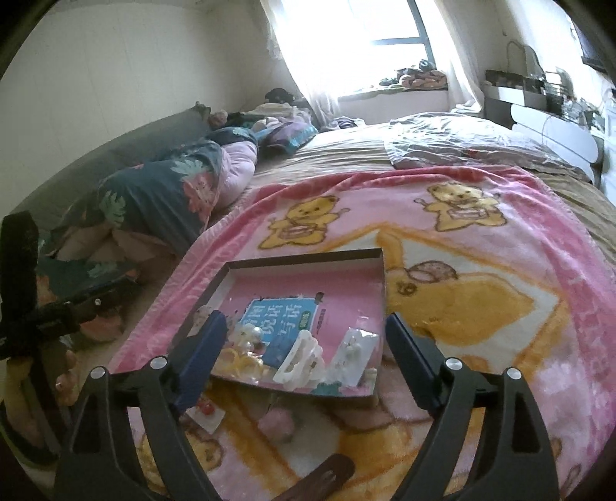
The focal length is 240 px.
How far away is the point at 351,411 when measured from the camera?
0.207m

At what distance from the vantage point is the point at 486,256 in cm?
30.3

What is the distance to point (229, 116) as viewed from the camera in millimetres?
1879

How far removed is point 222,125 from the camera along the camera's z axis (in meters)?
1.822

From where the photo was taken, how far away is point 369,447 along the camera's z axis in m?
0.167

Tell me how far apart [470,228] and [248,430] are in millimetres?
477

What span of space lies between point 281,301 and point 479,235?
372 mm

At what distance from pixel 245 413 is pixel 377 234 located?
0.373 metres

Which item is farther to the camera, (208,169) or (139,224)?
(208,169)

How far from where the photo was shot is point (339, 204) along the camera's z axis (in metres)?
0.583

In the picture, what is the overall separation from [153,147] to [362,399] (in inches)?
71.65

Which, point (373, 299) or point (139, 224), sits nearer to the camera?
point (373, 299)

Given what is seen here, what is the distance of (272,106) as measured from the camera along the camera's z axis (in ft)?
6.885

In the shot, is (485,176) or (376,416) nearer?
(376,416)

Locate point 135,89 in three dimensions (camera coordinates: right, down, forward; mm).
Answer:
(-1389, -1337, 1188)

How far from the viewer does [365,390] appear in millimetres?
218

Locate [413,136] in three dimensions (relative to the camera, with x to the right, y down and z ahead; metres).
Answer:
(0.508, -0.551, 0.931)
